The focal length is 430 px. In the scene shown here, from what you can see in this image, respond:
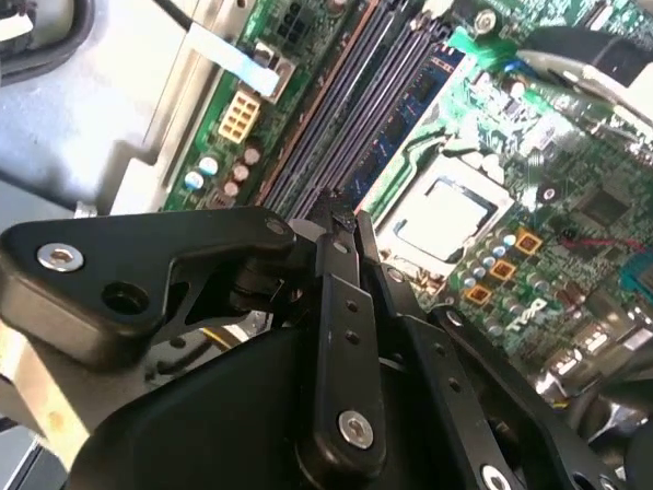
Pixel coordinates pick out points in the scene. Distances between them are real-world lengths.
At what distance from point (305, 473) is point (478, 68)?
0.170 metres

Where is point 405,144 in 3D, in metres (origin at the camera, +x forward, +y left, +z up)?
(0.191, -0.035, 0.044)

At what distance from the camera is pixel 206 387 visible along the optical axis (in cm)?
6.6

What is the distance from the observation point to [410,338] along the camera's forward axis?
0.094 m

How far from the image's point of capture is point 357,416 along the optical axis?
0.215 feet

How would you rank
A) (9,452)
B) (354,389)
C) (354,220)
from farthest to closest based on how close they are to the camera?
(9,452), (354,220), (354,389)

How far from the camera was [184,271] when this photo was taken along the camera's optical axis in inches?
3.44

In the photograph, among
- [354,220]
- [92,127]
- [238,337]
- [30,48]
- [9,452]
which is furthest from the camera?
[9,452]

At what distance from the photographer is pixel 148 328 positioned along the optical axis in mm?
68

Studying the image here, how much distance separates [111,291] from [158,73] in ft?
0.496

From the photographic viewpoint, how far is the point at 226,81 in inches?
6.94

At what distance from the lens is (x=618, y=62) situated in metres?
0.113

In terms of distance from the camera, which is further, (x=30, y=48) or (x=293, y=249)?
(x=30, y=48)

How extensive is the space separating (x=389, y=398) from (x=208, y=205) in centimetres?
14.1

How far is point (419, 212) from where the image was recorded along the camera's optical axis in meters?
0.206

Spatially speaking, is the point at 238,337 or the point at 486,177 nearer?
the point at 486,177

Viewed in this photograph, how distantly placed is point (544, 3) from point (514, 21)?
12mm

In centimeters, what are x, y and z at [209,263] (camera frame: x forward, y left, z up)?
(9.3, 2.5, -0.4)

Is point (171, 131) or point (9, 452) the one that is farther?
point (9, 452)

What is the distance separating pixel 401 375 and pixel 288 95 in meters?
0.127

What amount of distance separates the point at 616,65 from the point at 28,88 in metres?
0.226

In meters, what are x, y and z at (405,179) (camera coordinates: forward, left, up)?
(0.199, -0.036, 0.030)

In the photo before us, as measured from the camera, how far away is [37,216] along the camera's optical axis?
0.201m
